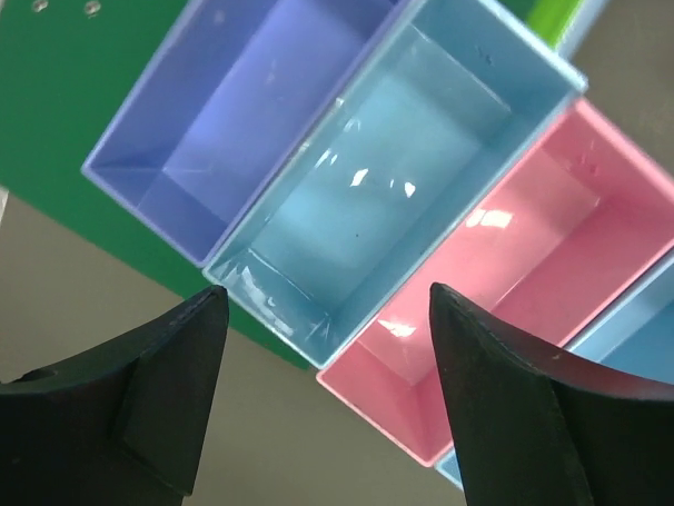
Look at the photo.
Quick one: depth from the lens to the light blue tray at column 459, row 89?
About 23.9 cm from the camera.
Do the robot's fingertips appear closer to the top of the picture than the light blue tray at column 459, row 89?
No.
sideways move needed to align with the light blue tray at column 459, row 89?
7.3 cm to the right or so.
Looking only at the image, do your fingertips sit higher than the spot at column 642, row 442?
Yes.
